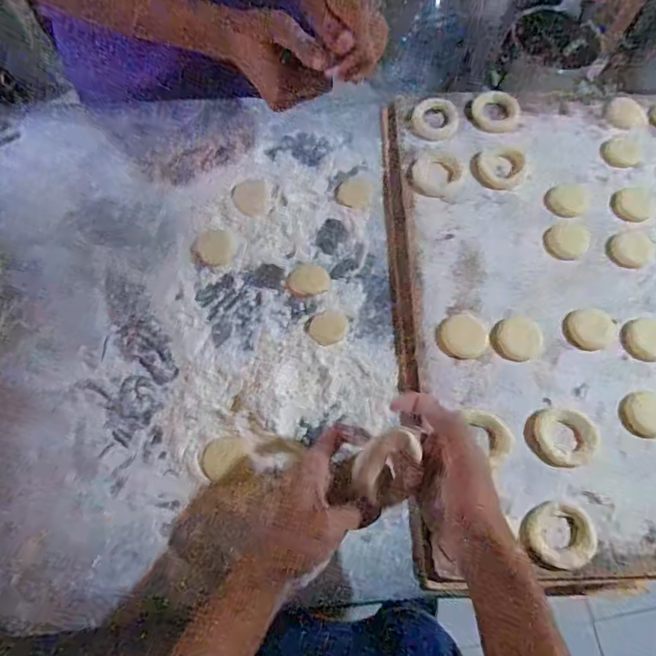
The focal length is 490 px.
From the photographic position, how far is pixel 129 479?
509 millimetres

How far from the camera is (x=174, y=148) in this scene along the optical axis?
2.173 ft

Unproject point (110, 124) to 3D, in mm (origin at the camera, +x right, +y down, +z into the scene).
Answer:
(-295, -276, 671)

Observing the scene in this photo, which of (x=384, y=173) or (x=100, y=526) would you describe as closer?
(x=100, y=526)

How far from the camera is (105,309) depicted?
57.9 cm

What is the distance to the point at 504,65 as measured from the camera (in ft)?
5.795

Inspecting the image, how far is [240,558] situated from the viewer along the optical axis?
0.476 m

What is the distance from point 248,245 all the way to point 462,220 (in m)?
0.268

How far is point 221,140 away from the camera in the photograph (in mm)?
667

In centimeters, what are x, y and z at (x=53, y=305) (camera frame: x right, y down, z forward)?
(-32.3, -2.7, 58.1)

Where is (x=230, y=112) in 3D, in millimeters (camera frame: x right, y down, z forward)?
(-136, -299, 684)

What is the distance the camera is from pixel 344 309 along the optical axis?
58.5 centimetres

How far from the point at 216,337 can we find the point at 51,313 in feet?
0.650

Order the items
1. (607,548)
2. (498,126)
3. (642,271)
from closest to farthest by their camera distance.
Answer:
(607,548) → (642,271) → (498,126)

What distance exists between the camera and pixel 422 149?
647mm

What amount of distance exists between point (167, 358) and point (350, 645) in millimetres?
339

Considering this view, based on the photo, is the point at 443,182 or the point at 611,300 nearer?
the point at 611,300

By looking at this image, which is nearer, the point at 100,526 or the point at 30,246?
the point at 100,526

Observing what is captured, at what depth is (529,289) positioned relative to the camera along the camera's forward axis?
0.578 meters

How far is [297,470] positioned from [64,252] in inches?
15.37

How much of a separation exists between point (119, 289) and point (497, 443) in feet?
1.510

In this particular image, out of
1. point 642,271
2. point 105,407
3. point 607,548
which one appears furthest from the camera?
point 642,271

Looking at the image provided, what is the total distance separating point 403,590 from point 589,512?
198 mm
